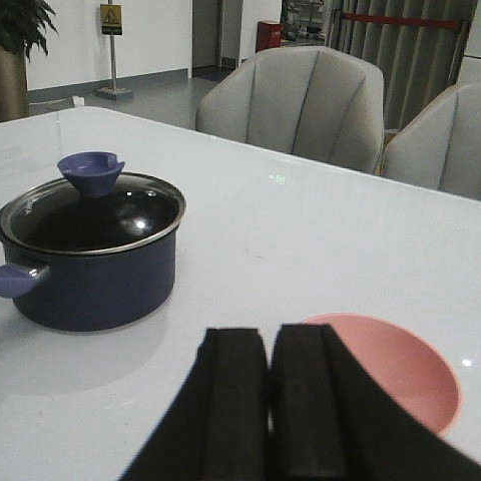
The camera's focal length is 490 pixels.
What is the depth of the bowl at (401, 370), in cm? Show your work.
Physical size ≈ 11.5 cm
Edge pixels: (344, 313), (458, 413)
Apparent size = sqrt((458 - 344)^2 + (413 - 313)^2) = 152 px
Depth = focal length * physical size / apparent size = 490 * 11.5 / 152 = 37.1 cm
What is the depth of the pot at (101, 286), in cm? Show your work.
Physical size ≈ 16.5 cm
Edge pixels: (48, 327), (80, 152)
Apparent size = sqrt((80 - 48)^2 + (327 - 152)^2) = 178 px
Depth = focal length * physical size / apparent size = 490 * 16.5 / 178 = 45.4 cm
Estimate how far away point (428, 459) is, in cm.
6.7
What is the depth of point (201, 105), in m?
1.24
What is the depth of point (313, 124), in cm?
123.9
